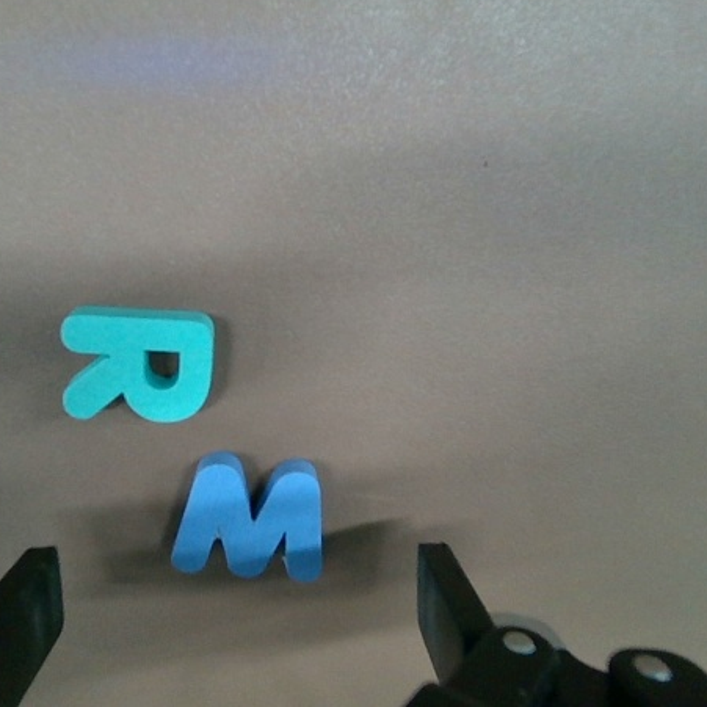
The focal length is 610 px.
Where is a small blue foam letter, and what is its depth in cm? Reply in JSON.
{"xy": [289, 511], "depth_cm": 15.0}
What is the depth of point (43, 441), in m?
0.150
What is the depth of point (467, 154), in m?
0.136
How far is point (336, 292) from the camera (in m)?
0.143
